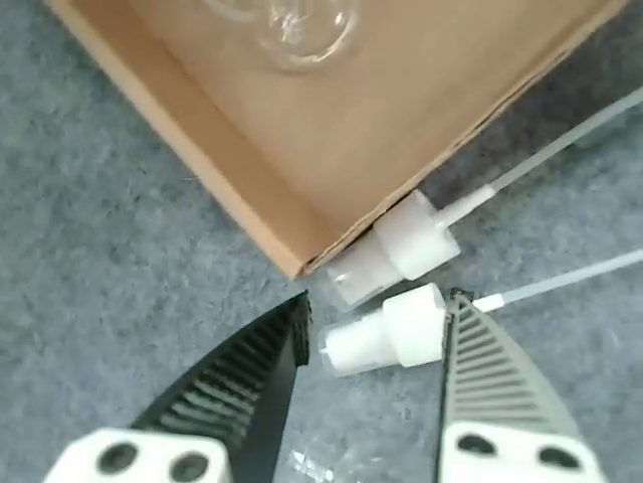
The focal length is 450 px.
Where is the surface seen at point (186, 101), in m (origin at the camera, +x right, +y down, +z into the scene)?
(-0.041, -0.042, 0.138)

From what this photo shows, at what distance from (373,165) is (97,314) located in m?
0.124

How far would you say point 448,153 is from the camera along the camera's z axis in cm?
10.5

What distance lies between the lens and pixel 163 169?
16.8cm

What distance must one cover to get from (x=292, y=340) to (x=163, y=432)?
0.140ft

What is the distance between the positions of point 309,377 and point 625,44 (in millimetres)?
143

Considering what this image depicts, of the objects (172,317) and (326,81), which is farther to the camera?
(172,317)

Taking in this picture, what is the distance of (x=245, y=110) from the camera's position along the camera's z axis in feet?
0.507

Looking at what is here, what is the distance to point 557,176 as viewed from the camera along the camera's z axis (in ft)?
0.449

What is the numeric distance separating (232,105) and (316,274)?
65mm

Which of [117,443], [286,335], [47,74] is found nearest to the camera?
[117,443]

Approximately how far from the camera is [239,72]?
154 mm

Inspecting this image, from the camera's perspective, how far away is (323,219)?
0.152 m

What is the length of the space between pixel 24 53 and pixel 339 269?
0.490ft

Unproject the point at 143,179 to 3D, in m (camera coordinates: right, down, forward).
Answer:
(-0.066, -0.023, 0.170)

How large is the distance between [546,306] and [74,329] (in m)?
0.177

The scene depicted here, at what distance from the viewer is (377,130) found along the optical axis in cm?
14.5

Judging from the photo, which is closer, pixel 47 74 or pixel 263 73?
pixel 263 73

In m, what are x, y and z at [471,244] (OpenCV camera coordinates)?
(0.048, 0.001, 0.145)

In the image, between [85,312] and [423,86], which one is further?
[85,312]

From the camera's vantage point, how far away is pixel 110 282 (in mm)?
179

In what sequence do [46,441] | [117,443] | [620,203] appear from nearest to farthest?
[117,443], [620,203], [46,441]

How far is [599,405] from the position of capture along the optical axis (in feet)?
0.467
